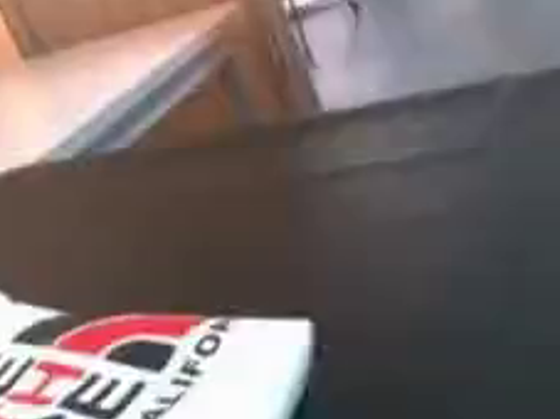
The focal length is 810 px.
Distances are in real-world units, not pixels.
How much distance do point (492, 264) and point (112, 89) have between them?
0.748m

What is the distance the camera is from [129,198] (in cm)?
65.9

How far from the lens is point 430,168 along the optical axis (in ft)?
1.678

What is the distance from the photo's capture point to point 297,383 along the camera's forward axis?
33.0 cm

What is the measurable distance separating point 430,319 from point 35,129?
29.01 inches

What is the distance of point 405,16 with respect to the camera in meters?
4.101

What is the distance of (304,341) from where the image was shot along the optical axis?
1.158 feet

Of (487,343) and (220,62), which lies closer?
(487,343)

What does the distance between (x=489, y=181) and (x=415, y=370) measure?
0.167 m

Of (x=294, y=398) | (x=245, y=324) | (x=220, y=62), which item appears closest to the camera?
(x=294, y=398)

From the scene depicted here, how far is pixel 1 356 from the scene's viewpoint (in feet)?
1.407

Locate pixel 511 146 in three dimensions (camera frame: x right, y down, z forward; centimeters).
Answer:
(14.4, -3.8, 49.9)

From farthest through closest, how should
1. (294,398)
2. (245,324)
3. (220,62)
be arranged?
(220,62) > (245,324) > (294,398)

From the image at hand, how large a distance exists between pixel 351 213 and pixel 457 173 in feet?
0.226

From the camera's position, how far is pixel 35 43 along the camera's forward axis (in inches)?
65.67

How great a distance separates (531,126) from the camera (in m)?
0.514

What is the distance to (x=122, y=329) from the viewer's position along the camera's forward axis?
406 mm

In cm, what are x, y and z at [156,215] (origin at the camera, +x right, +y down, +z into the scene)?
(-9.2, 0.5, 60.7)

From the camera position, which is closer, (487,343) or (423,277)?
(487,343)

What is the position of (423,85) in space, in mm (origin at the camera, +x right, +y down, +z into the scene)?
(554, -477, 3135)

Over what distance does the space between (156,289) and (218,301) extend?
0.190ft

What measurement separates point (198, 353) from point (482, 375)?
0.127 metres
